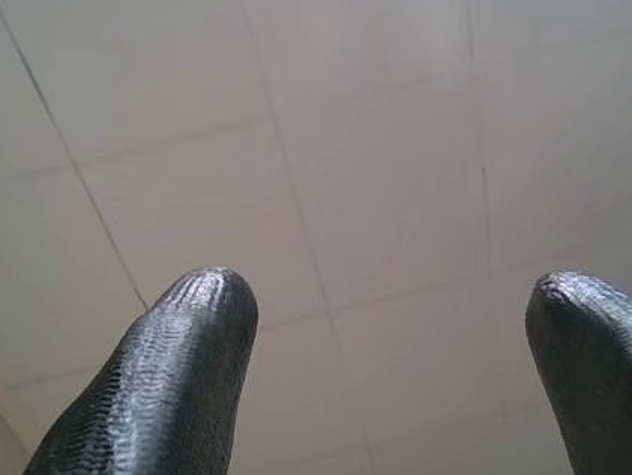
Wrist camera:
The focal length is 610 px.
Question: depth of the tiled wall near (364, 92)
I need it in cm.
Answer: Around 57.7cm.

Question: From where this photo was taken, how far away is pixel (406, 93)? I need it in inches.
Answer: Around 22.8in.

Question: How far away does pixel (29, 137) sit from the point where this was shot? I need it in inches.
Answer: Around 22.9in.

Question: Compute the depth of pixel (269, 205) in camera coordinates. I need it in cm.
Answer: Around 63.8cm.

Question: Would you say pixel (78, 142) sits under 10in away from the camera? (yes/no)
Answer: No.

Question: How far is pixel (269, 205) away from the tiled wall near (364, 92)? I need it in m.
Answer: Around 0.152m.

